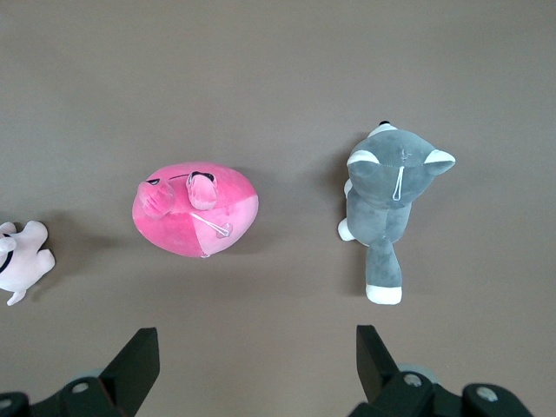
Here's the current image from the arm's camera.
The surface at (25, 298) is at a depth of 24.3 in.
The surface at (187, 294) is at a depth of 24.2 in.
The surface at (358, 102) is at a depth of 23.0 in.
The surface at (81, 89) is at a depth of 23.2 in.
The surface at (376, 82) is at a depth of 22.9 in.
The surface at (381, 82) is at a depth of 22.8 in.
